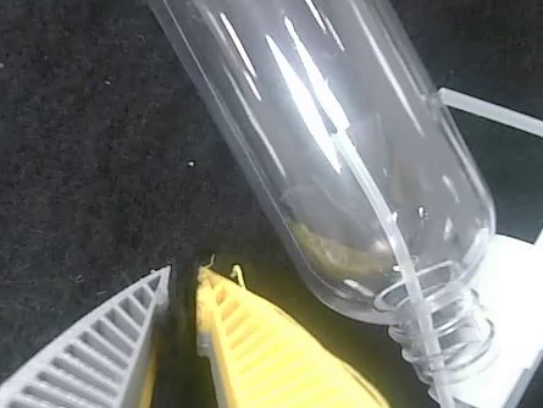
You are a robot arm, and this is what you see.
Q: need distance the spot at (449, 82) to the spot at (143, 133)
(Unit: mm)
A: Around 80 millimetres.
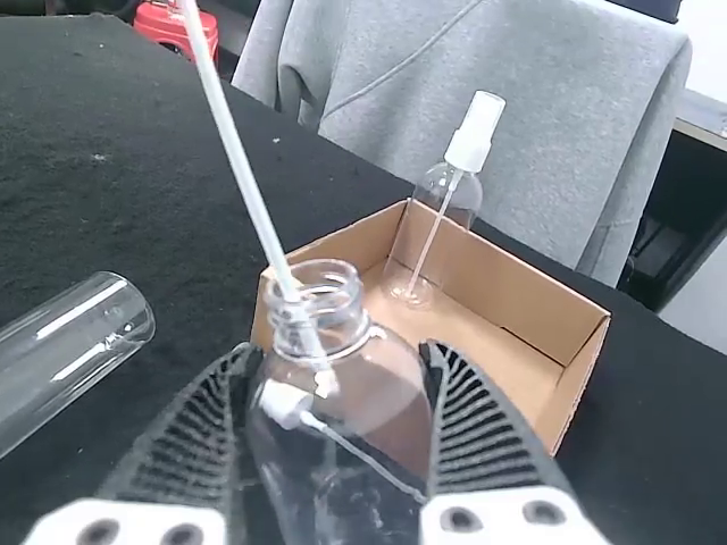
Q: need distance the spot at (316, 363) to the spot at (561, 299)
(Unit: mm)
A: Around 246 millimetres.
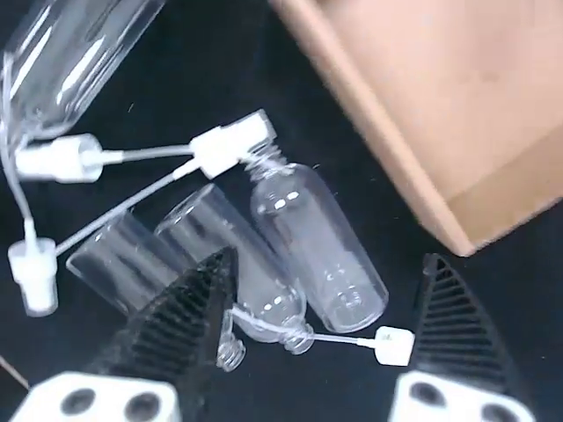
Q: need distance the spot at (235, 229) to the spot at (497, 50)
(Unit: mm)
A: Around 180 millimetres.
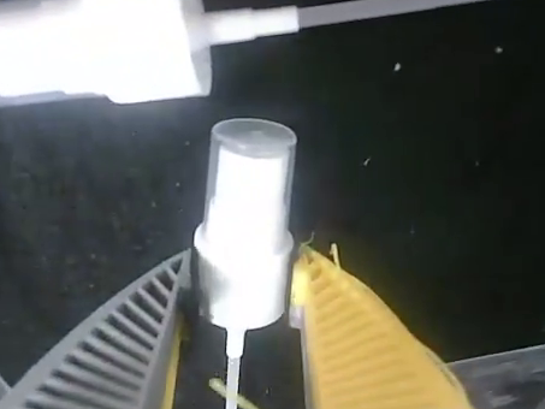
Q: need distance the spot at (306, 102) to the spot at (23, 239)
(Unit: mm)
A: Around 76 millimetres.
